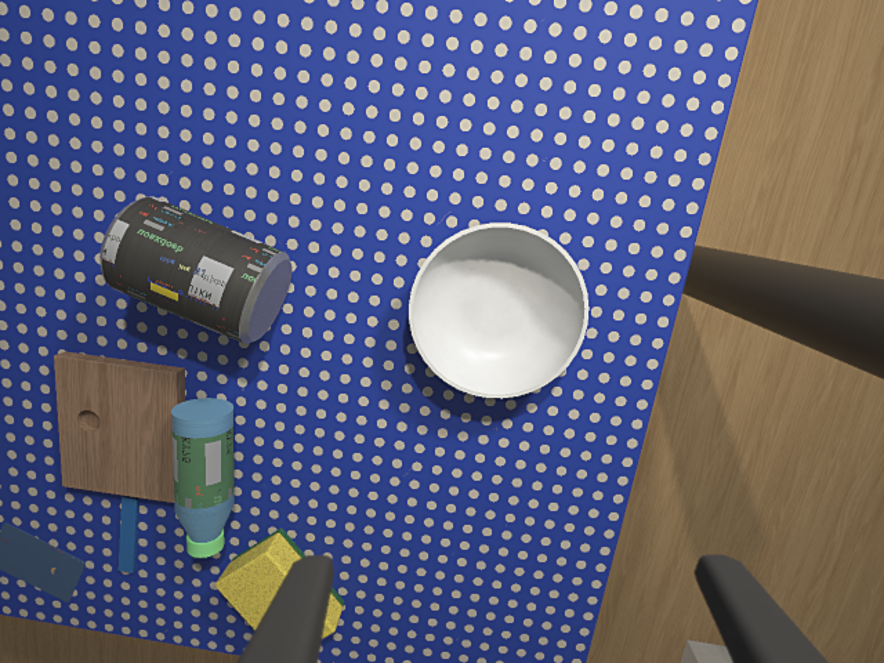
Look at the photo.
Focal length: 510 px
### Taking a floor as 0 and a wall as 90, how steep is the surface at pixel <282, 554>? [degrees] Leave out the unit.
89

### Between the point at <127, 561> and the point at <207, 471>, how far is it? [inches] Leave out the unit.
6.6

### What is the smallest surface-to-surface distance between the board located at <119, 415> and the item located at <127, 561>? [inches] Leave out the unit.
0.3

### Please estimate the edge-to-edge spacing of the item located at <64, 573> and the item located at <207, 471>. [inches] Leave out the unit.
5.2

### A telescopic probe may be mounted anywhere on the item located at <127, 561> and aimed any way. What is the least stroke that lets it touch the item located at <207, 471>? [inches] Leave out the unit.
2.2

